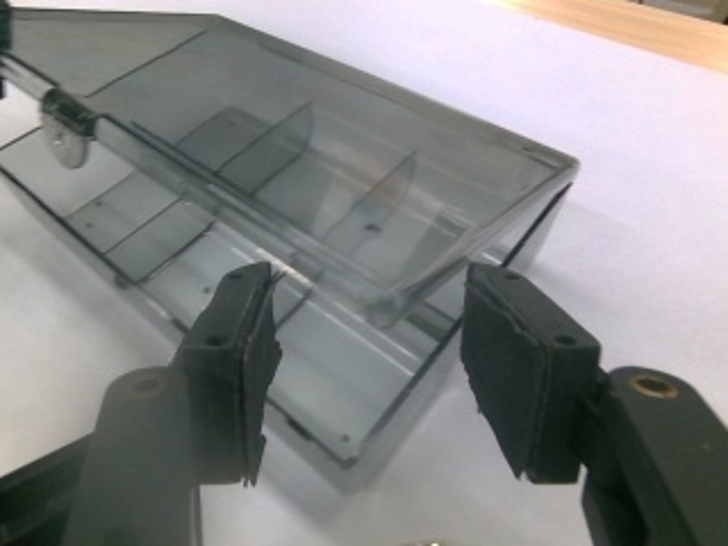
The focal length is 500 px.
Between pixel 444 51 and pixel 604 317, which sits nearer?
pixel 604 317

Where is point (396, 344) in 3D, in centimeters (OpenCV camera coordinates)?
(1.1, 2.6, 18.0)

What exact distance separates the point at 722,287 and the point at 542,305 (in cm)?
15.7

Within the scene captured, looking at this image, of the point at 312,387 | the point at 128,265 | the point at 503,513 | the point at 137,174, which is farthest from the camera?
the point at 137,174

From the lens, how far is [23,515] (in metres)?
0.06

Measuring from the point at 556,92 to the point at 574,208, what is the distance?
0.287 ft

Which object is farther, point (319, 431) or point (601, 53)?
point (601, 53)

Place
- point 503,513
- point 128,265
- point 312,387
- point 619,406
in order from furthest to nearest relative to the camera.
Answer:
1. point 128,265
2. point 312,387
3. point 503,513
4. point 619,406

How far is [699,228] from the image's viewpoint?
0.22 metres

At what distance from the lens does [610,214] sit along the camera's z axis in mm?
221

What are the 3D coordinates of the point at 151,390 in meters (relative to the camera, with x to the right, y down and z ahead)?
(-0.030, 0.016, 0.066)

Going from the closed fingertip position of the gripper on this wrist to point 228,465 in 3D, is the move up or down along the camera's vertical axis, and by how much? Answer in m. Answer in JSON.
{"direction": "down", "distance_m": 0.023}

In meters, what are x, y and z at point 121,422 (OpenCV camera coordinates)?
(-0.031, 0.019, 0.061)

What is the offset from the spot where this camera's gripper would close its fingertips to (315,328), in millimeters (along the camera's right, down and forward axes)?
(-19, 14, 70)

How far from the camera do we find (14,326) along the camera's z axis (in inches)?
7.26

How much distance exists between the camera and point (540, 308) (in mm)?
82

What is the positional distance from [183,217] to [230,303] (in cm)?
14.8

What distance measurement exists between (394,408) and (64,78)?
13.8 cm

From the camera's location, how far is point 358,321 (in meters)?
0.18

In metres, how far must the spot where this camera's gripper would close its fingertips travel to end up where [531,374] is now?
0.05

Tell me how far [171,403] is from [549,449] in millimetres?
54

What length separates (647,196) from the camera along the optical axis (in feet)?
0.75

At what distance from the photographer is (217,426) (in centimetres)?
7.4

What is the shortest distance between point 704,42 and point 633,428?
0.39m

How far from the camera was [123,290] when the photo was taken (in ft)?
0.49

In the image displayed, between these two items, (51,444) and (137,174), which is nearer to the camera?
(51,444)

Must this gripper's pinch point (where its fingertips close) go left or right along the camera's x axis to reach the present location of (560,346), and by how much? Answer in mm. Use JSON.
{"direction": "right", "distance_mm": 27}
